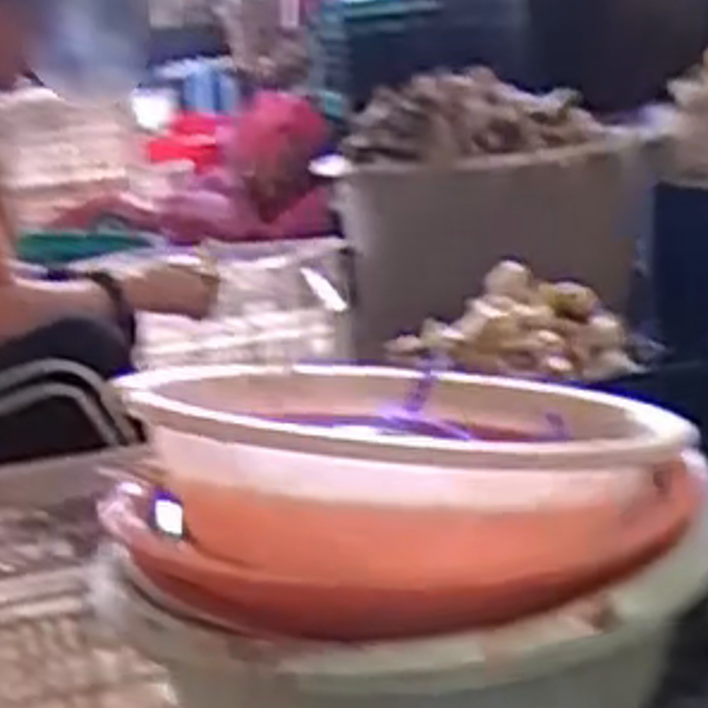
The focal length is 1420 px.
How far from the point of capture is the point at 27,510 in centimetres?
157.7

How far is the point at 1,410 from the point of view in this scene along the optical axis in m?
1.628

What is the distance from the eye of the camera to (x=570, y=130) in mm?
2837

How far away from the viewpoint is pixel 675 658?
1080 mm

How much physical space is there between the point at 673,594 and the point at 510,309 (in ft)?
3.853

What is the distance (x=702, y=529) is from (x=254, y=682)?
0.261 m

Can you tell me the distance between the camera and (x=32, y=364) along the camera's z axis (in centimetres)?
162.2

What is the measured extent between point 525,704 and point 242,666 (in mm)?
153

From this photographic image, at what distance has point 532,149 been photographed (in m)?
2.819

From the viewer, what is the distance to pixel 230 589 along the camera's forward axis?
2.606ft

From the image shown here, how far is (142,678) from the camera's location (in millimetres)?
1255

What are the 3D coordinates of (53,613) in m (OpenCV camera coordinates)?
(-0.263, 0.227, 1.225)

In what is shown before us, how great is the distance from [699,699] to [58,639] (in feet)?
1.811

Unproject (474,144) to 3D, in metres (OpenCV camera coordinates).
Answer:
(0.230, -0.395, 2.795)

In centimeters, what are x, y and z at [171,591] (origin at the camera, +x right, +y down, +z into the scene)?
(-10.7, 13.8, 81.7)

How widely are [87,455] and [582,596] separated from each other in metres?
0.896

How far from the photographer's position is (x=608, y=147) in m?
2.894

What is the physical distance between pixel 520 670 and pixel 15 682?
2.235 feet
